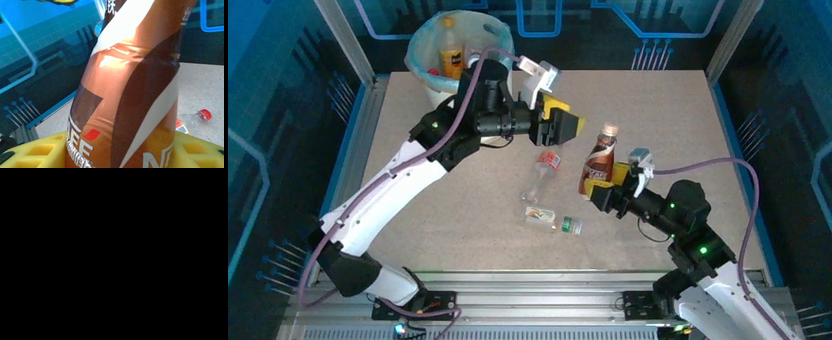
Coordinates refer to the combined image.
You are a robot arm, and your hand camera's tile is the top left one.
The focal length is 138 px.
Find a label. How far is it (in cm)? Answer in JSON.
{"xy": [133, 87], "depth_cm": 5.1}
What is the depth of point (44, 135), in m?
0.58
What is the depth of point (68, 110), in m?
0.68
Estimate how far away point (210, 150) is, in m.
0.06
